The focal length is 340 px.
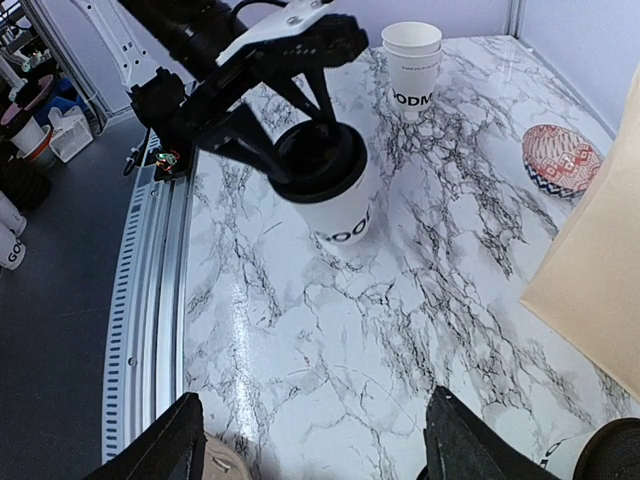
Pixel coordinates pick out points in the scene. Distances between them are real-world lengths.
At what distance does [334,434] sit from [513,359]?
19.5 cm

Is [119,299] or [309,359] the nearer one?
[309,359]

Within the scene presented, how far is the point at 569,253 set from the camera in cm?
22.2

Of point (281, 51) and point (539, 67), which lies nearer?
point (281, 51)

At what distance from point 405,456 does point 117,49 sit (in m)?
0.609

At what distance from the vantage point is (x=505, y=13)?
61.6 centimetres

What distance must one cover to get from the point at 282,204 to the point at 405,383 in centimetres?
27.2

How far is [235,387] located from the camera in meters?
0.338

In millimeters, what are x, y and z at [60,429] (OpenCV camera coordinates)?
(-345, 263, 335)

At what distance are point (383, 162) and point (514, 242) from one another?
8.13 inches

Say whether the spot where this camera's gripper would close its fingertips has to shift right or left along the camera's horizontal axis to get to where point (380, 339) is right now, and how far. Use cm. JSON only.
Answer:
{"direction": "right", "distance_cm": 6.9}

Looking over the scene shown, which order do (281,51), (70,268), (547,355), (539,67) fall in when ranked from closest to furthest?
(281,51)
(547,355)
(70,268)
(539,67)

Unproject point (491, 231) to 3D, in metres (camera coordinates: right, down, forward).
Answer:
(0.217, -0.007, 0.378)

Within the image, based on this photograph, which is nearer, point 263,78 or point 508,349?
point 263,78

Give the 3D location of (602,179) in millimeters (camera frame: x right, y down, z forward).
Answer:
(192, -38, 169)

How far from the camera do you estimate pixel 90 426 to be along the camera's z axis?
33.4 cm

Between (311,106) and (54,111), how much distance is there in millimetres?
683

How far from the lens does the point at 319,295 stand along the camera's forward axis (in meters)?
0.379

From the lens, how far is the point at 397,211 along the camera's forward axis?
41.9 cm

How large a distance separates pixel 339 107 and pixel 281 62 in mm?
379

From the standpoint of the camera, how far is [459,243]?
14.89 inches

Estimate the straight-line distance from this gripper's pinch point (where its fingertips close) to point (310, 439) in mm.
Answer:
249

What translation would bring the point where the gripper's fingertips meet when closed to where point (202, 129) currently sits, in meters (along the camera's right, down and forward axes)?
(-0.081, -0.130, 0.141)

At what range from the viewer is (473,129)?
0.471 metres

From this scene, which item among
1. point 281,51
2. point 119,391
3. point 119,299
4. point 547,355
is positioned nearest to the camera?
point 281,51

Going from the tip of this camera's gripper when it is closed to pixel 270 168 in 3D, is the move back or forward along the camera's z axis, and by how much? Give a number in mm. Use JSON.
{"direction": "forward", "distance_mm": 170}

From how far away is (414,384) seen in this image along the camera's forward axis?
0.308 m
